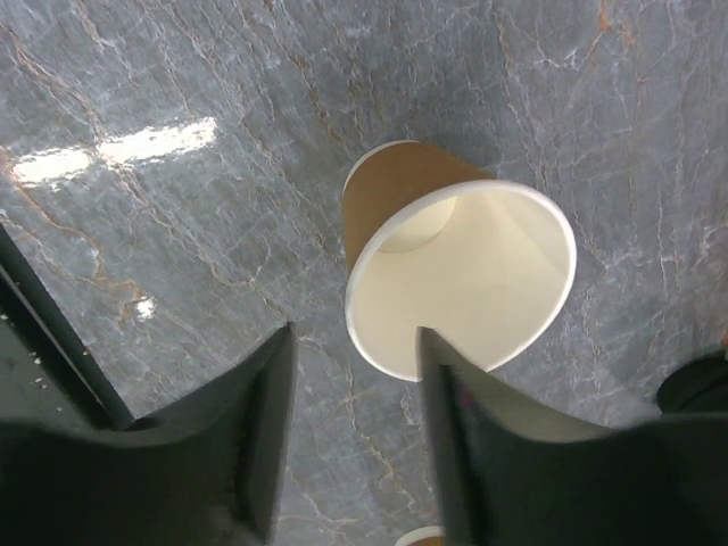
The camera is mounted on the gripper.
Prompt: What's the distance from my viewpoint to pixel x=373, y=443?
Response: Approximately 35.2 centimetres

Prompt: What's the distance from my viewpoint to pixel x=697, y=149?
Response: Approximately 26.0 centimetres

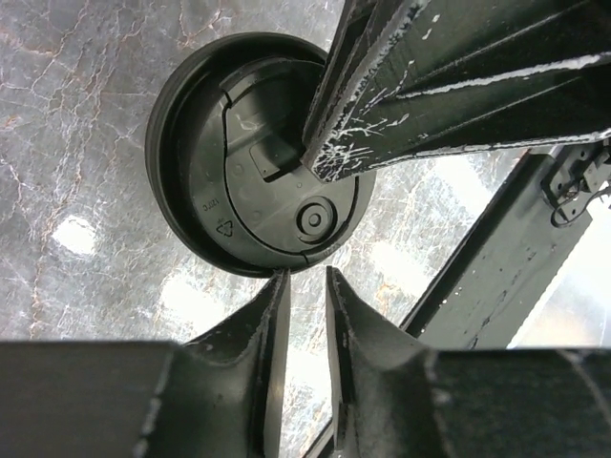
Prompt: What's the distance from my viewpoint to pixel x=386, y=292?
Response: Approximately 30.0 centimetres

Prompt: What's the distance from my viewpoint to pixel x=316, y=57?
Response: Approximately 13.0 centimetres

